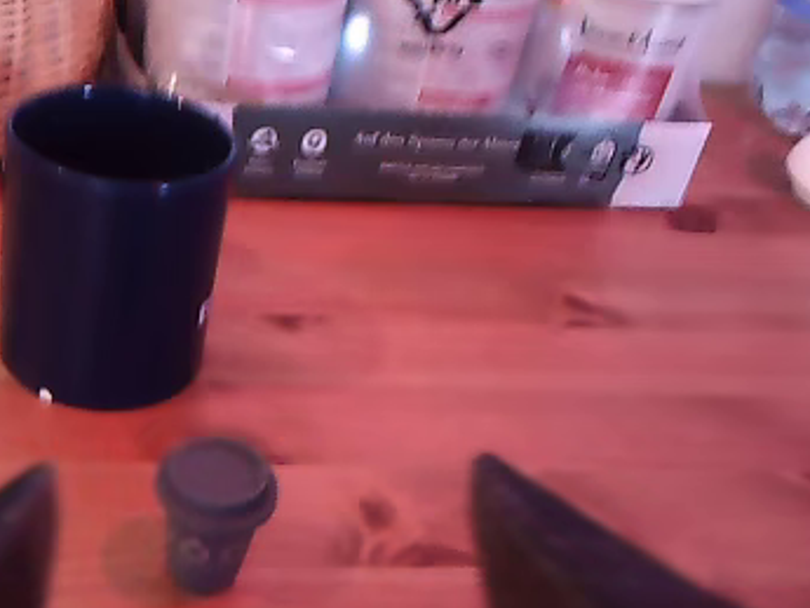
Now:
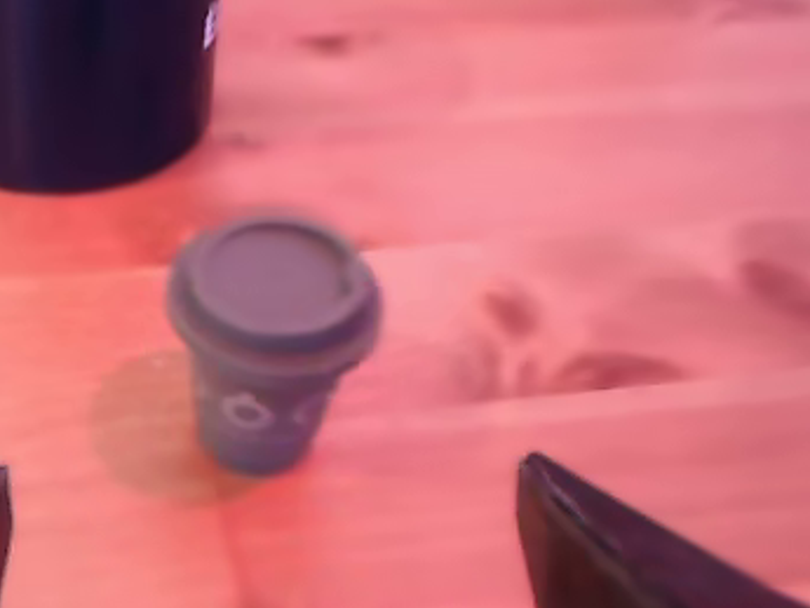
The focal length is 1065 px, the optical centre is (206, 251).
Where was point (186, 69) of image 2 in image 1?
[184, 341]
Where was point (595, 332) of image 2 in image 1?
[427, 531]
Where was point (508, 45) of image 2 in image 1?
[411, 333]
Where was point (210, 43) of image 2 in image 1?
[202, 323]
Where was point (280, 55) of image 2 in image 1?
[253, 327]
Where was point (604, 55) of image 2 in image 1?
[477, 345]
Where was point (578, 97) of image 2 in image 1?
[452, 374]
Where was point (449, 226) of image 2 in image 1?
[347, 454]
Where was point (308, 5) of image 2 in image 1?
[278, 293]
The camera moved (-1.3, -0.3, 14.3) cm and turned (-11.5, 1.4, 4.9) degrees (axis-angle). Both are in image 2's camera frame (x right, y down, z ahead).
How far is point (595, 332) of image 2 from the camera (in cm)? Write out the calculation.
Same point in image 1: (427, 531)
Lens distortion: small
Corrected for the turn = (427, 531) rotated by (11.5, -1.4, -4.9) degrees = (407, 293)
Shift in x = 407 - 595 = -188 px
Pixels from centre = 407 - 206 = 201 px
Depth = (focal length * move right - pixels from centre * move ahead) / shift = (1065 * (-1.3) - 201 * 14.3) / (-188) = (-1384.5 - 2874.3) / (-188) = -4258.8 / (-188) = 22.7 cm
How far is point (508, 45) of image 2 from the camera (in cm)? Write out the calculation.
Same point in image 1: (411, 333)
Lens distortion: small
Corrected for the turn = (411, 333) rotated by (11.5, -1.4, -4.9) degrees = (382, 102)
Shift in x = 382 - 508 = -126 px
Pixels from centre = 382 - 206 = 176 px
Depth = (focal length * move right - pixels from centre * move ahead) / shift = (1065 * (-1.3) - 176 * 14.3) / (-126) = (-1384.5 - 2516.8) / (-126) = -3901.3 / (-126) = 31.0 cm
